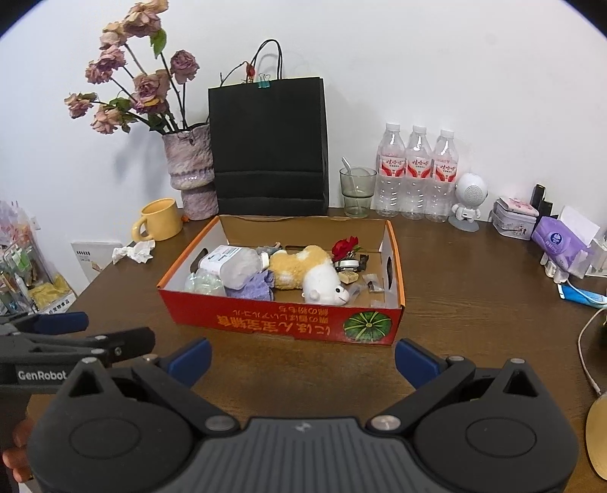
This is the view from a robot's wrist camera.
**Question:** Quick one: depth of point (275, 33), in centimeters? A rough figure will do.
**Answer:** 48 centimetres.

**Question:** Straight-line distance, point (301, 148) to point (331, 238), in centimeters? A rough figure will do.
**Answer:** I get 20 centimetres.

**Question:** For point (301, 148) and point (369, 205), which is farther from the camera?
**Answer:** My answer is point (369, 205).

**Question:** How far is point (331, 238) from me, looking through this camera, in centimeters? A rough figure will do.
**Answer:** I'd say 53 centimetres.

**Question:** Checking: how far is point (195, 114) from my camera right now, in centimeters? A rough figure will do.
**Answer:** The depth is 64 centimetres.

